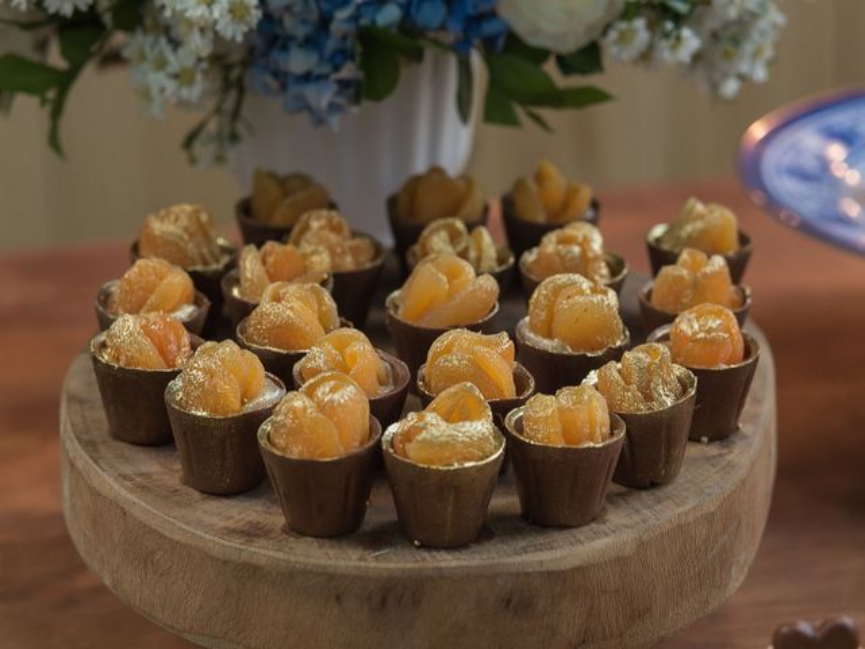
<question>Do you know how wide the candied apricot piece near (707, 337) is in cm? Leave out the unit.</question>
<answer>2.4</answer>
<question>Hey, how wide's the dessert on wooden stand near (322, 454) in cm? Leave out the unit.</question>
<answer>3.5</answer>
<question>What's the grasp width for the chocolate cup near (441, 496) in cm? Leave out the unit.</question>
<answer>4.1</answer>
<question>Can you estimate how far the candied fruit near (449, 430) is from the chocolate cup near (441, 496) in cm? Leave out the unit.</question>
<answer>2.0</answer>
